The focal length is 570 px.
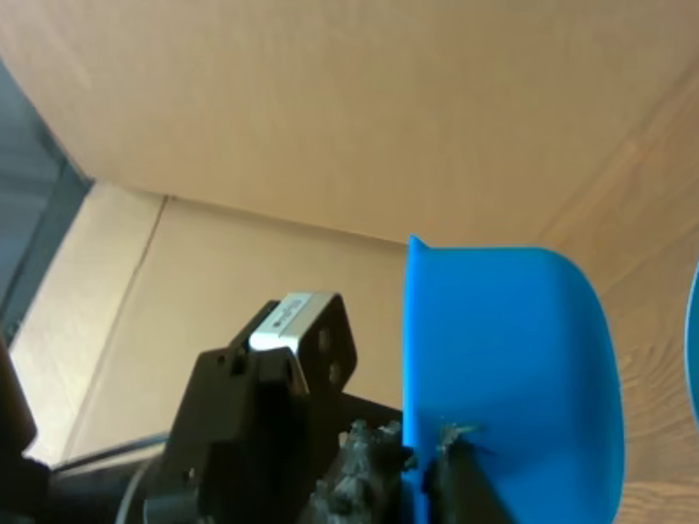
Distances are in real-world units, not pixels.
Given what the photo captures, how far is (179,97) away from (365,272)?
0.430 metres

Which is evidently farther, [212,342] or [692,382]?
[212,342]

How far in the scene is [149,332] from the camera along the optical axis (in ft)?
3.359

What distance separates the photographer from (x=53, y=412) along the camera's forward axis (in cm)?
99.3

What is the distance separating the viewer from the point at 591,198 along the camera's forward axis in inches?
27.11

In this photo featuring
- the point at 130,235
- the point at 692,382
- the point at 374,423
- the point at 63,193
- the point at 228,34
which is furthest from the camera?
the point at 63,193

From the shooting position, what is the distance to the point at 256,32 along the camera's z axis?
603mm

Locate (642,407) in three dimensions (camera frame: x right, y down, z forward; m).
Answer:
(0.274, 0.137, 0.503)

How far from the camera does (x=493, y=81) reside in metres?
0.578

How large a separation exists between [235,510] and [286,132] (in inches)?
25.70

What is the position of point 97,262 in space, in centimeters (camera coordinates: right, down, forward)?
(-44.3, -0.1, 107.5)

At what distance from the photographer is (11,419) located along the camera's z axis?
180mm

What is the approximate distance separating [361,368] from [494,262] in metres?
0.879

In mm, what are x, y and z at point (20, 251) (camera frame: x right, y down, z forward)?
(-1671, -57, 3138)

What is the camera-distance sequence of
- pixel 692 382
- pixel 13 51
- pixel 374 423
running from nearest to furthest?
pixel 374 423 < pixel 692 382 < pixel 13 51

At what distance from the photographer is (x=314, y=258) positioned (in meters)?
1.033

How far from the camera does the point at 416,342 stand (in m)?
0.103

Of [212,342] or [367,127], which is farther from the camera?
[212,342]

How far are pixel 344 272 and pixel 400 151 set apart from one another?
33.9 centimetres

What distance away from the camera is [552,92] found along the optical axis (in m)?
0.571

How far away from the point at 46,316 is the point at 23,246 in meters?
2.390

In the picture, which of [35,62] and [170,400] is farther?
[170,400]

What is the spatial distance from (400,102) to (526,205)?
25.5 centimetres
